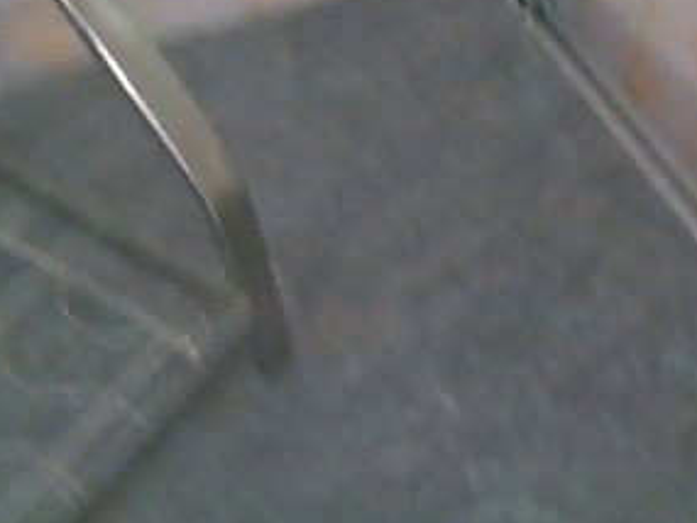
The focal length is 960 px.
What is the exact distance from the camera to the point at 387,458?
454 millimetres

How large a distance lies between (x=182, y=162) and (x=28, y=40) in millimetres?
304

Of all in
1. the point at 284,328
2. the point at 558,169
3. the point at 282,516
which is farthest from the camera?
the point at 558,169

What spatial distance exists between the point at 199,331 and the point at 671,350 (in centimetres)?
23.5

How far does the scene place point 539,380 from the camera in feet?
1.546

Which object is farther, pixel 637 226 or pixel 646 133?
pixel 646 133

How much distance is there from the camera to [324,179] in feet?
1.852

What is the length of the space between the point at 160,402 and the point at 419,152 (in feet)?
0.772

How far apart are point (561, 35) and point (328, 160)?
23.4 cm

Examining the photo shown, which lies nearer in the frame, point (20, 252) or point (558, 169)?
point (20, 252)

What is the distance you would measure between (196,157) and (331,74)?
258 mm

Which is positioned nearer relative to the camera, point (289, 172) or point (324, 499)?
point (324, 499)

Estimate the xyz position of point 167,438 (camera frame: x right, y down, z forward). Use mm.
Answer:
(-87, 86, 471)

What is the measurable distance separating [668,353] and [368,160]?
20.7 centimetres

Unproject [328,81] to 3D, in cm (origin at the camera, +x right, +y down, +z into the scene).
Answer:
(-1.2, -11.5, 61.5)

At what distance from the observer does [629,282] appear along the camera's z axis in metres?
0.502

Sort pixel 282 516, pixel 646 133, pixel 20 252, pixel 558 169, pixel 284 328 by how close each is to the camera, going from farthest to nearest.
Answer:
pixel 646 133
pixel 558 169
pixel 20 252
pixel 284 328
pixel 282 516

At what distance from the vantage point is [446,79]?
60.8 centimetres

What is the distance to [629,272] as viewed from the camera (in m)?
0.505

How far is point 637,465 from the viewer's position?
0.439 m

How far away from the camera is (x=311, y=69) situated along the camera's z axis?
0.622 meters

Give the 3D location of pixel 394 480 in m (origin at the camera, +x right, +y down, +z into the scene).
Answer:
(0.022, 0.102, 0.447)

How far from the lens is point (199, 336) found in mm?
459
